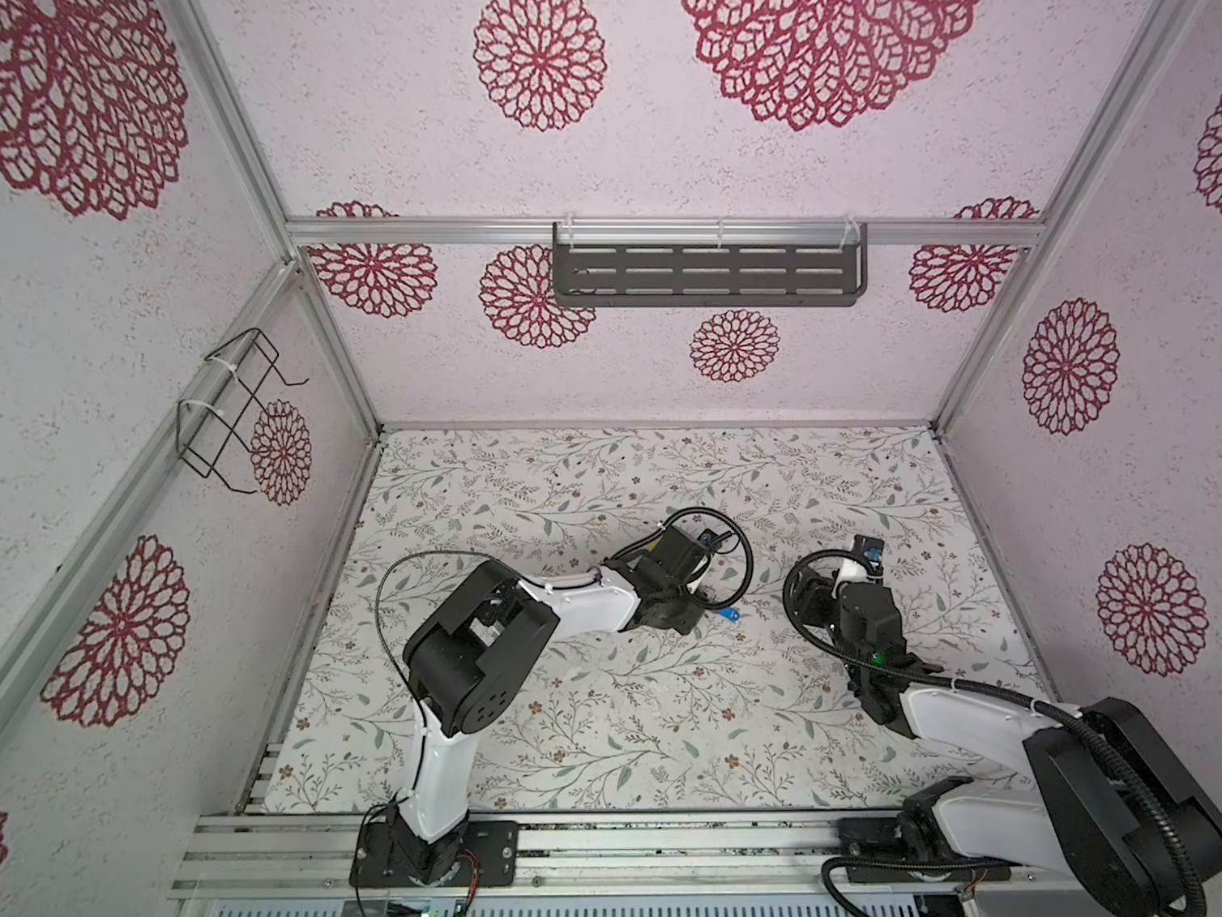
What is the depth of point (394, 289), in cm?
104.1
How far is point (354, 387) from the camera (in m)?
1.179
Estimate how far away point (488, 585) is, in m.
0.543
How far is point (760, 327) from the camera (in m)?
1.116
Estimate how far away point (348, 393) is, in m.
1.184
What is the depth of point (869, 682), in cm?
69.0
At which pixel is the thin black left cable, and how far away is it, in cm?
(405, 566), 102.9 cm
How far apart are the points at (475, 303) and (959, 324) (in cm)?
88.1
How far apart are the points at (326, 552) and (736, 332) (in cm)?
86.0
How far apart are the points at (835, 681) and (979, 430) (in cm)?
62.4
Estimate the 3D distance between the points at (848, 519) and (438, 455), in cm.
79.3
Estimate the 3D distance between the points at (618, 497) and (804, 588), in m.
0.416
